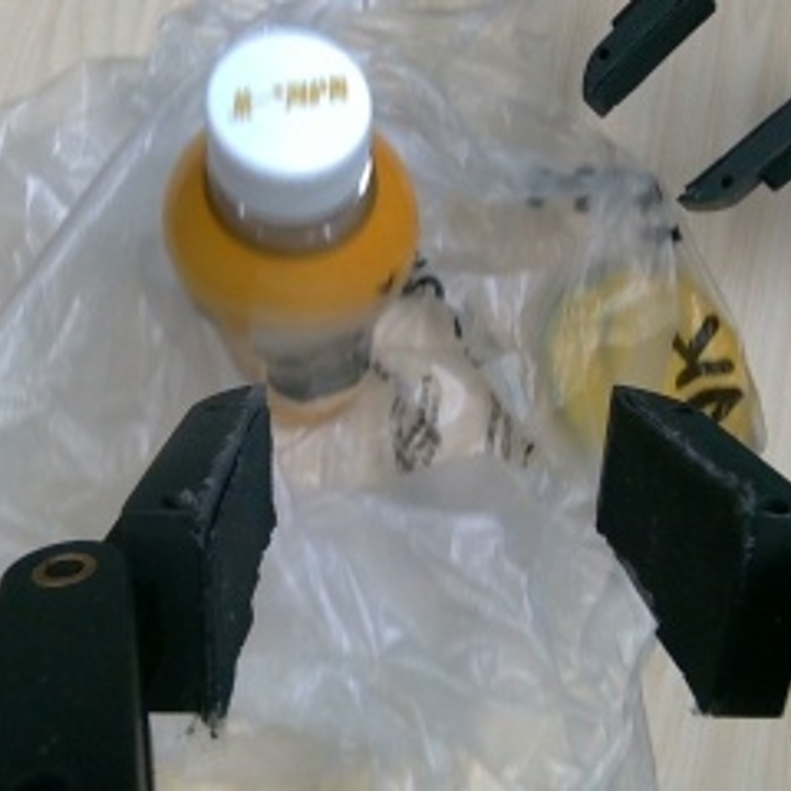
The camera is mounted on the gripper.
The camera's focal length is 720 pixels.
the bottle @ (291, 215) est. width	5.5 centimetres
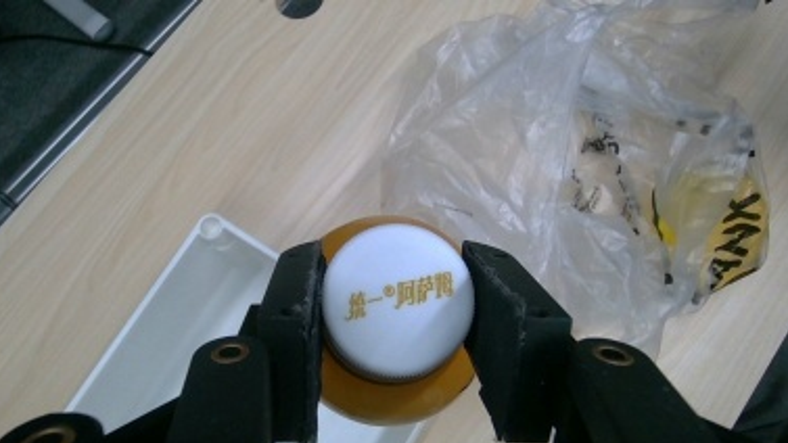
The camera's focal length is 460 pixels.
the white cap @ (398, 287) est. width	2.9 centimetres
